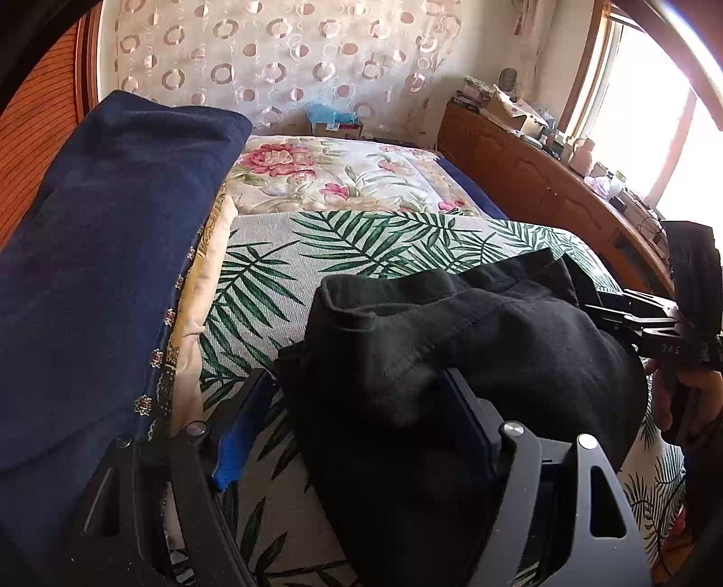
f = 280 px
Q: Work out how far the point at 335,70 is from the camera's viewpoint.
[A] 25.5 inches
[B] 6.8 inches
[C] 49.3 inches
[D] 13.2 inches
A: [C]
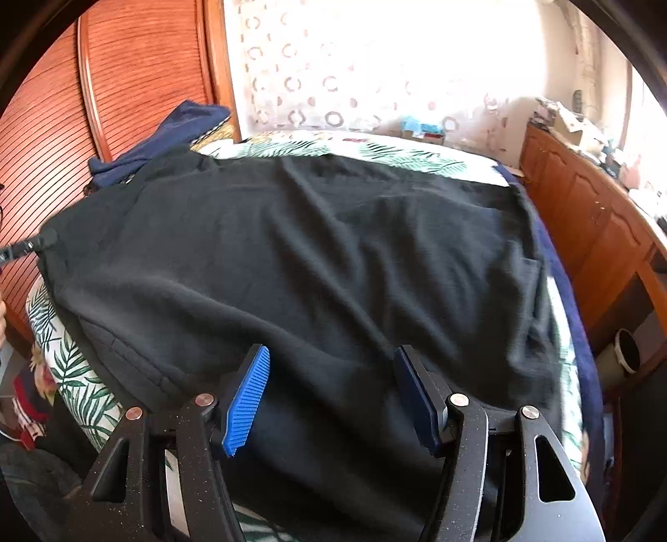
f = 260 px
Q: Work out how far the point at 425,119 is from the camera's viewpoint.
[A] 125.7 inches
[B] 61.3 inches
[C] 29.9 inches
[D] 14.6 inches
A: [B]
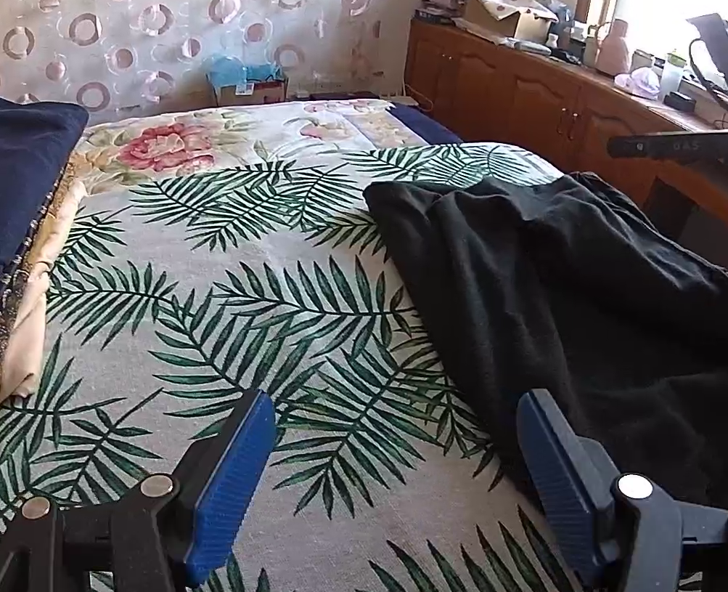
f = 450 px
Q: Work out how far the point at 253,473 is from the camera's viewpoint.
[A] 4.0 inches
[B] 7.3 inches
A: [A]
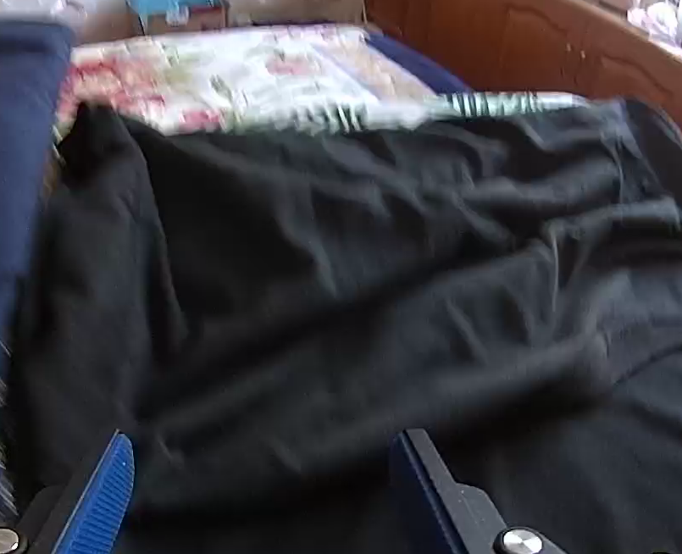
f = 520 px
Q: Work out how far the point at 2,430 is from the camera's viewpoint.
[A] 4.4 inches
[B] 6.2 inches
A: [A]
